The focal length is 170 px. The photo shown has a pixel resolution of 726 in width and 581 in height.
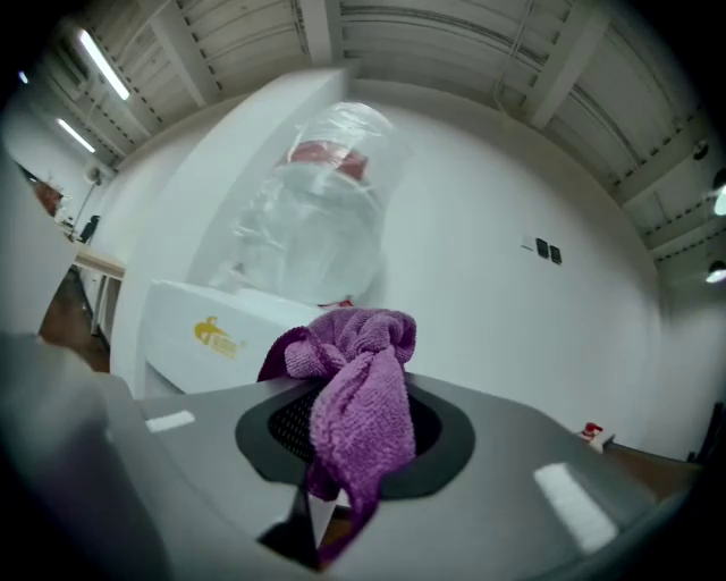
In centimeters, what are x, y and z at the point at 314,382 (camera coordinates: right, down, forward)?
(-2.3, 5.0, 7.9)

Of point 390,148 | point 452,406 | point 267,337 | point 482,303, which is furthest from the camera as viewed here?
point 482,303

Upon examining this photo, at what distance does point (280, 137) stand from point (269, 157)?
0.363 ft

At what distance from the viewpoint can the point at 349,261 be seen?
0.233 meters

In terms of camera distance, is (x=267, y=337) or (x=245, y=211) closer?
(x=267, y=337)

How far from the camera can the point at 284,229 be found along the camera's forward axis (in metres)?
0.190

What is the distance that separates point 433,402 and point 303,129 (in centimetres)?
39.6

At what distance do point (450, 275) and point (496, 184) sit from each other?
2.093 ft

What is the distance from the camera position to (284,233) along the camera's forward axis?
0.624 ft

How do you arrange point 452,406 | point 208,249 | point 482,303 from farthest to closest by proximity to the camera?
point 482,303 → point 208,249 → point 452,406

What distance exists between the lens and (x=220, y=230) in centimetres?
42.2

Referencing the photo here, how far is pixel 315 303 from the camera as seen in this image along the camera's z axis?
0.231 m

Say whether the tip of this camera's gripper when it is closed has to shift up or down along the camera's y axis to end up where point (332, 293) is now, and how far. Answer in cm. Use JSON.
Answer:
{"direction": "up", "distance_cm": 4.1}

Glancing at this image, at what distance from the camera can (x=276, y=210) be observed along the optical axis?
0.190 metres

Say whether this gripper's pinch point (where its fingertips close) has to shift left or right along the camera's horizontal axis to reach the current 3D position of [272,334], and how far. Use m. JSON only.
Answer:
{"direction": "left", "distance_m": 0.063}

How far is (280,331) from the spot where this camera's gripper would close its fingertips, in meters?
0.062

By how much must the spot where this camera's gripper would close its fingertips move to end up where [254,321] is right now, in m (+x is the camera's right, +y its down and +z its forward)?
(-0.081, -0.022, 0.021)

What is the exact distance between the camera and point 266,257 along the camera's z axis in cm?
19.3

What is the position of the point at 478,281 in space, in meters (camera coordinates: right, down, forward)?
(0.435, -0.009, 0.565)

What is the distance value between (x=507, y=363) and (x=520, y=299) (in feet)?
0.855

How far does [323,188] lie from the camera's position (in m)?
0.198

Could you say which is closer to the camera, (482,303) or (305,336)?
(305,336)

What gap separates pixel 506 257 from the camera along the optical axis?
58.9cm

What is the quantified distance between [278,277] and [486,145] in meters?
1.378

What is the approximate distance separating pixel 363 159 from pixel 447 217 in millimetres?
548

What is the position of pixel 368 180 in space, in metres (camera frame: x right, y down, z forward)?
(0.011, -0.156, 0.235)

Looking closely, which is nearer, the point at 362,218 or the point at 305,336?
the point at 305,336
